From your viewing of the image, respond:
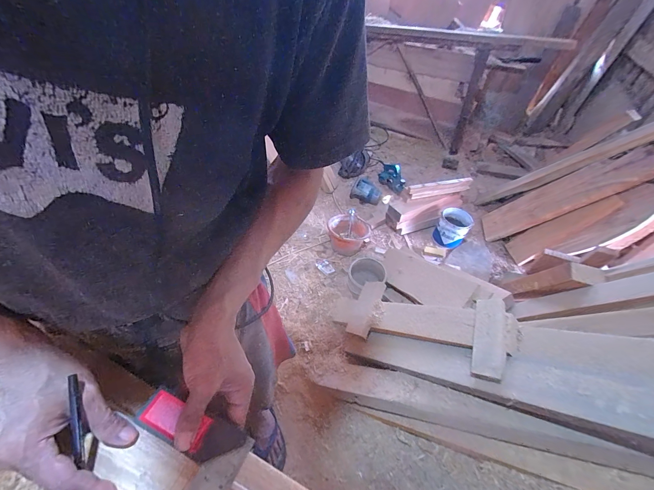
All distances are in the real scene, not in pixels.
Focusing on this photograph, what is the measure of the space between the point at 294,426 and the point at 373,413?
1.050ft

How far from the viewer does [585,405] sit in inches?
23.83

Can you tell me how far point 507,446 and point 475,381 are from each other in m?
0.168

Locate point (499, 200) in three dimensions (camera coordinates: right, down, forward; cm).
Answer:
(127.9, -33.2, 214.0)

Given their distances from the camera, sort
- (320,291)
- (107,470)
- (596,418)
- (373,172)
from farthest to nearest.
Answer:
(373,172), (320,291), (596,418), (107,470)

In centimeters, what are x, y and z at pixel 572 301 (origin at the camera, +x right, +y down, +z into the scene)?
(77.1, 17.8, 90.7)

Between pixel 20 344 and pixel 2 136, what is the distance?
0.214 metres

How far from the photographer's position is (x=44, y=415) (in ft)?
0.842

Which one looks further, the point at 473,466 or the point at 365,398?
the point at 365,398

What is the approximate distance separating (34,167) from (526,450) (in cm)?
104.2

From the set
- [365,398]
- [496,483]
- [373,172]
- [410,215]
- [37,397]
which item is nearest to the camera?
[37,397]

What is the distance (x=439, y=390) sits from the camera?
0.867m

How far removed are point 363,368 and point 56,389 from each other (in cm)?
98.9

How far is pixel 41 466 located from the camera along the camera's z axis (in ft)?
0.797

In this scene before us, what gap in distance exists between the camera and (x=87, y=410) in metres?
0.282

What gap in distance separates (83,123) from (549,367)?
0.946 meters

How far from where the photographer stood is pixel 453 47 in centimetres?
229.7

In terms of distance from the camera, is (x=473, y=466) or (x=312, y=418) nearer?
(x=473, y=466)

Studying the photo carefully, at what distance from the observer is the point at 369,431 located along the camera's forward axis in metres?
1.031

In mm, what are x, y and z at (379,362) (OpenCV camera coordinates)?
(201, 446, 1097)

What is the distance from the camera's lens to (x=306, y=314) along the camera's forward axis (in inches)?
54.94

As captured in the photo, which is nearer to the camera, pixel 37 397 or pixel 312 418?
pixel 37 397

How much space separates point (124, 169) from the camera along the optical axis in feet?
0.664
